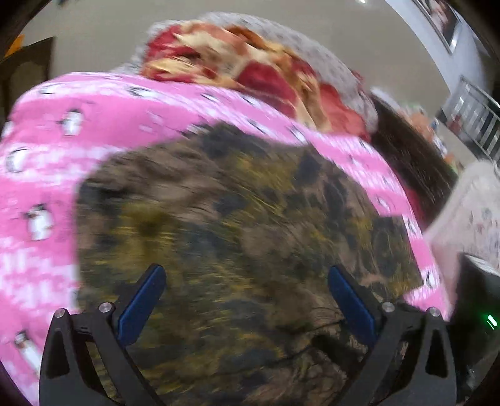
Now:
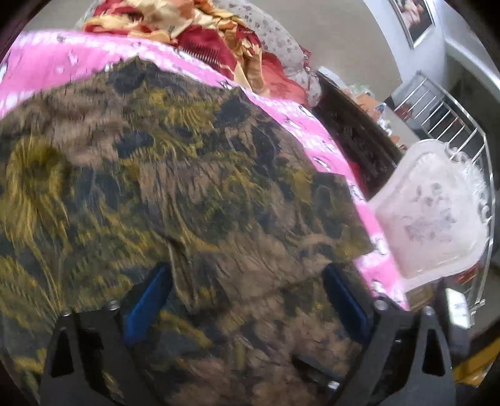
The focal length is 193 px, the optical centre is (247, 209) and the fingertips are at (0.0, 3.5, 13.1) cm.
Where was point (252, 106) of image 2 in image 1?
[321, 159]
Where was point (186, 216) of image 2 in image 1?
[276, 267]
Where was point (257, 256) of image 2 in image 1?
[326, 296]
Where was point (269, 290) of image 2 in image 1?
[332, 321]
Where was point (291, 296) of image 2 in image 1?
[345, 325]
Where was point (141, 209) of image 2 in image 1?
[242, 262]
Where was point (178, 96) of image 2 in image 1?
[262, 160]
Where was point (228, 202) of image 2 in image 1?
[308, 256]
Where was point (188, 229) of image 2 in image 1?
[277, 277]
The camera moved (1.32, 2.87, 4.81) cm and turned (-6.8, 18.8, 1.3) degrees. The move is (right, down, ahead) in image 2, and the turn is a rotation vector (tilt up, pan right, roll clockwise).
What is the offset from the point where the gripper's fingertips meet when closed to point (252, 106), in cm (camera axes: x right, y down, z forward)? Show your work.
In image 1: (321, 159)
Lens distortion: too large to triangulate
Depth by eye ≈ 22.9 cm
Right of the camera ≈ 0.6 cm
Down from the camera ≈ -13.6 cm
Offset = (right, down, depth) - fingertips = (0.6, -13.6, 22.9) - (0.0, 3.5, 13.1) = (0.6, -17.1, 9.8) cm
If I closed now, would that point be between the fingertips? no
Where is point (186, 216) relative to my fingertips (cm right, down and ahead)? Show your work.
In image 1: (276, 267)
Lens distortion: too large to triangulate
Depth by eye ≈ 13.7 cm
Right of the camera ≈ -4.5 cm
Down from the camera ≈ 0.5 cm
Offset = (right, down, depth) - fingertips = (-4.5, 0.5, 13.7) - (0.0, 3.5, 13.1) = (-4.5, -3.0, 0.6) cm
If I closed now, would that point be between the fingertips? no
